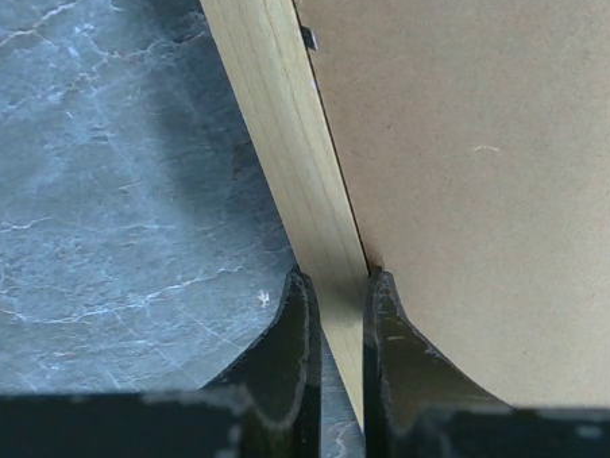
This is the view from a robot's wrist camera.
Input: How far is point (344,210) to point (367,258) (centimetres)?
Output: 2.3 cm
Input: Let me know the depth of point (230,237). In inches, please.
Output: 5.9 in
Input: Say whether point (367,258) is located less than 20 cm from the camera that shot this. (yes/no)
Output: yes
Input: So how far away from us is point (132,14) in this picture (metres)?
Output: 0.115 m
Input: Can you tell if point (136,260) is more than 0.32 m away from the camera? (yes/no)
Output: no
